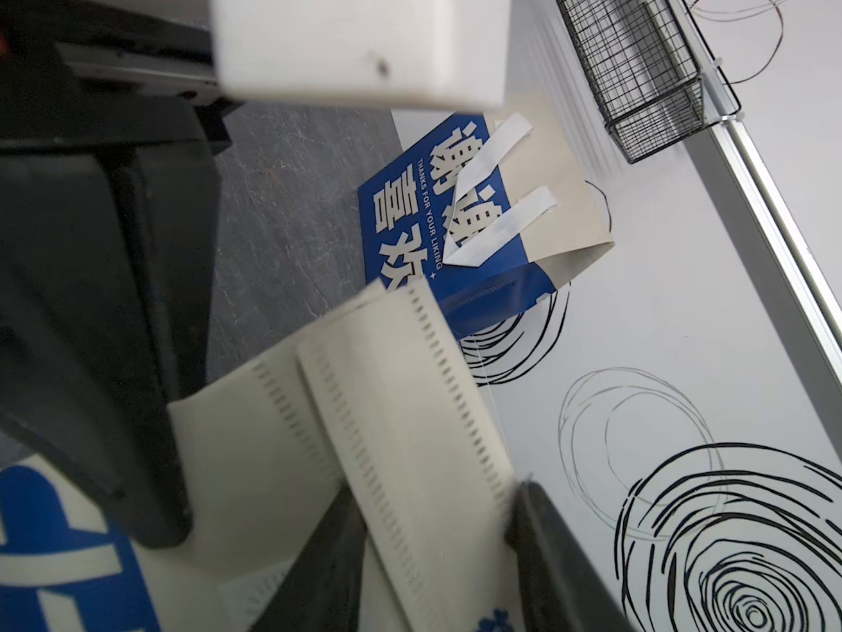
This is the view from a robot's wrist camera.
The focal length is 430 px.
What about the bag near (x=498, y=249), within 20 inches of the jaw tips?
yes
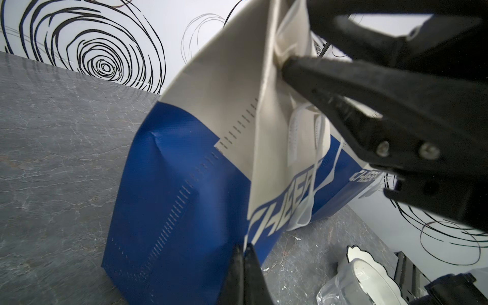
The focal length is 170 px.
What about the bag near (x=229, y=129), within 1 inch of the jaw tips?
no
